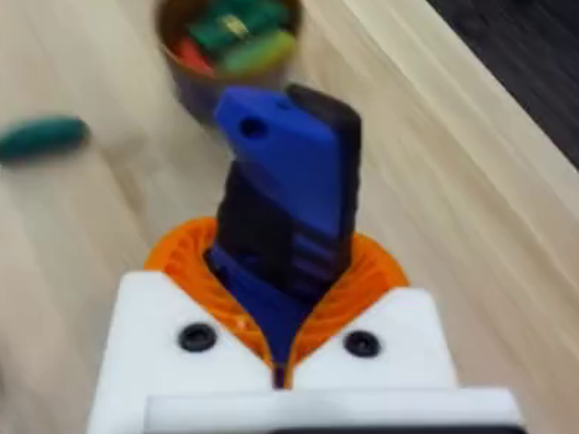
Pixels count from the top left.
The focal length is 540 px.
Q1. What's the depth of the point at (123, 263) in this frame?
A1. Depth: 47.6 centimetres.

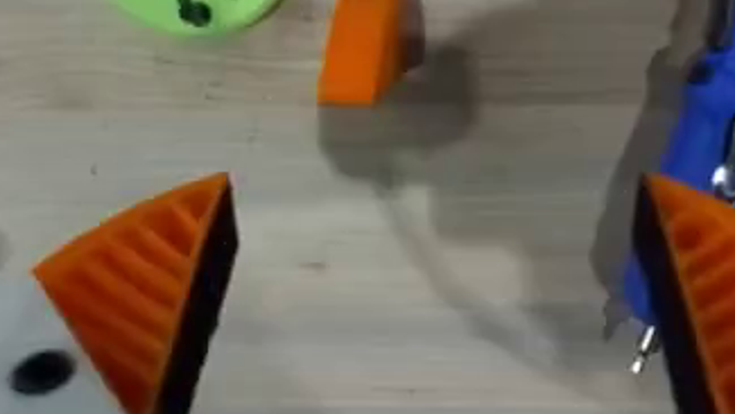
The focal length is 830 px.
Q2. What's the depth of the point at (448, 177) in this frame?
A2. Depth: 36.8 centimetres.

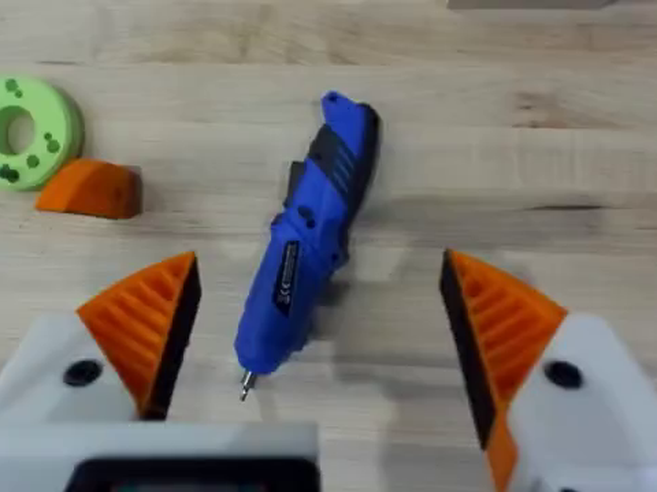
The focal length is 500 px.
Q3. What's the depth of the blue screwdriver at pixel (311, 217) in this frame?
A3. Depth: 33.7 centimetres.

